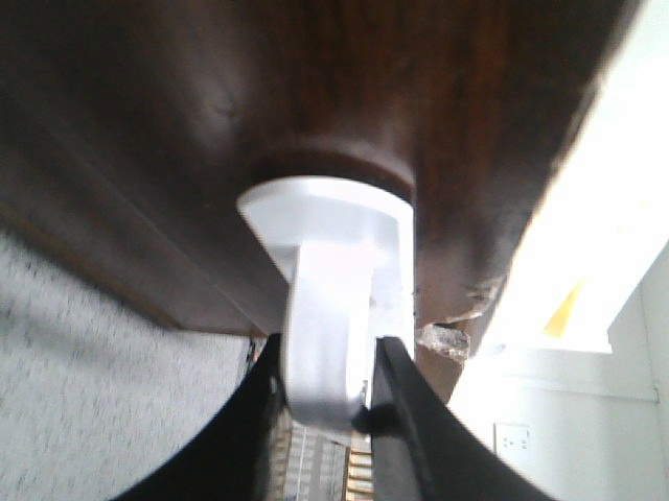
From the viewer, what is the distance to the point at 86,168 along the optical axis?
10.9cm

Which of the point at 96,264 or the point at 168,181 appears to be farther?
the point at 96,264

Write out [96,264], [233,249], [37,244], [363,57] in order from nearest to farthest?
1. [363,57]
2. [233,249]
3. [96,264]
4. [37,244]

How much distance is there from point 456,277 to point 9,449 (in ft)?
0.703

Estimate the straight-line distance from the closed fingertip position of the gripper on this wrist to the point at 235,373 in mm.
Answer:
370

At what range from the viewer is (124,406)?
30.2 cm

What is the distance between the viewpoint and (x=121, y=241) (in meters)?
0.157

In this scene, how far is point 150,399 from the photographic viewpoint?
328mm

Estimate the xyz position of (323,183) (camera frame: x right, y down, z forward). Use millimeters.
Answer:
(-2, -8, 84)

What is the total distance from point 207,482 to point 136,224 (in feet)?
0.305

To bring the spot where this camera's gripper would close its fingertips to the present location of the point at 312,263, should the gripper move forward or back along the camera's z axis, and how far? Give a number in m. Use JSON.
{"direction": "back", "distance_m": 0.022}

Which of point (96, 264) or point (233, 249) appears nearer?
point (233, 249)

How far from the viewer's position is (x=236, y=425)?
77 mm

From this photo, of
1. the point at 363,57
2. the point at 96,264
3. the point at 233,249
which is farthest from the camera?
the point at 96,264

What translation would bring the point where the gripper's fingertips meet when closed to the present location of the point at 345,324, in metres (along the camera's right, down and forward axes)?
(0.002, -0.016, -0.025)

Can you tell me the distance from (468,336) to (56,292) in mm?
189

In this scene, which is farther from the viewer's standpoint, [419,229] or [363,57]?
[419,229]

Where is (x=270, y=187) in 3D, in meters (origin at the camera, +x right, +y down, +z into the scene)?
(-0.011, -0.007, 0.087)

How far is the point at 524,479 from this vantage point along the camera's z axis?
6.5cm

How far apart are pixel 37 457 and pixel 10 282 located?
3.37 inches

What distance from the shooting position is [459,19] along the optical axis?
6.0 centimetres

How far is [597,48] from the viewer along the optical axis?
62 millimetres

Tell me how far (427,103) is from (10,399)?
0.232 meters

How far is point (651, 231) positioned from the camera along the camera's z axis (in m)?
0.198

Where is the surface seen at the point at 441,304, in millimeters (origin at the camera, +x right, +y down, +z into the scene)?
(28, 20, 137)

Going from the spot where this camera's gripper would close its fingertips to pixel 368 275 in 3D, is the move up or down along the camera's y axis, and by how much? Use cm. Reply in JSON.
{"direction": "up", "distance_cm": 2.5}

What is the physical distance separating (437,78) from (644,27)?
5.6cm
